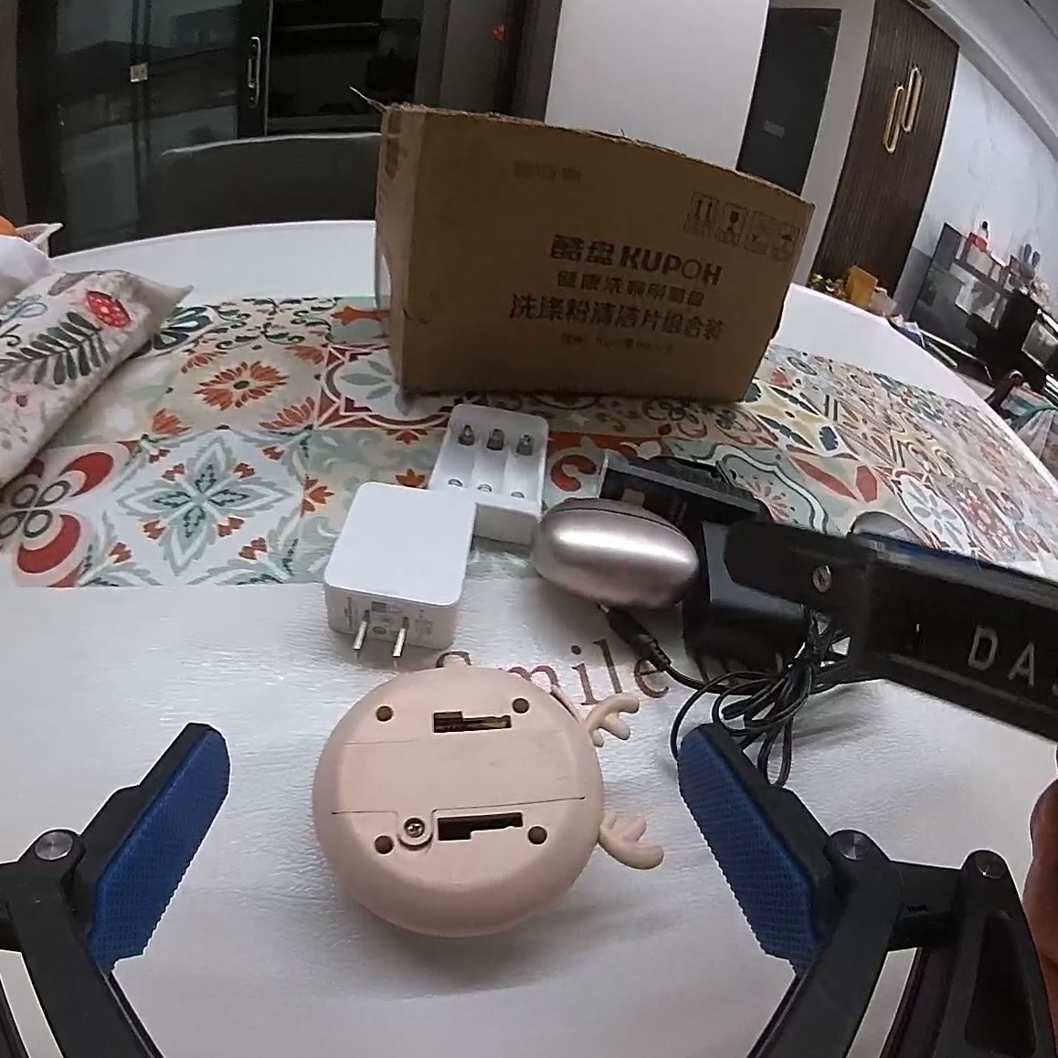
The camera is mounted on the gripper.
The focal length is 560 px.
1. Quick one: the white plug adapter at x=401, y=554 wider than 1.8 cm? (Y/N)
Y.
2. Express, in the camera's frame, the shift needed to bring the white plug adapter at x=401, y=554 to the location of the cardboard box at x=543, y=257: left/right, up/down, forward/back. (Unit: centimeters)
Right: 5.9 cm; up: 14.3 cm; forward: 5.3 cm.
